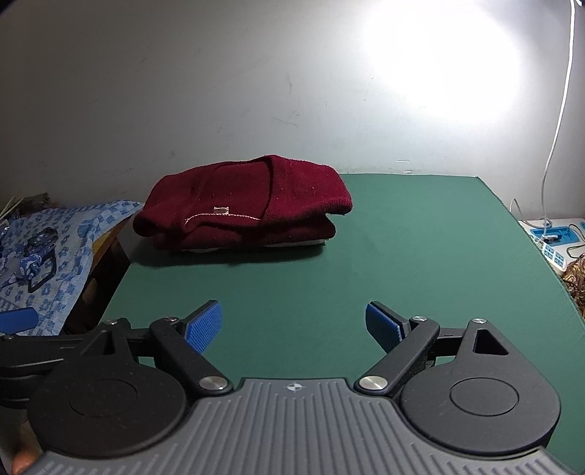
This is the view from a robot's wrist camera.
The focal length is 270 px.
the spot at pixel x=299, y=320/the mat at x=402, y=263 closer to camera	the spot at pixel x=299, y=320
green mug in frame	no
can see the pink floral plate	no
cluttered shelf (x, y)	no cluttered shelf in view
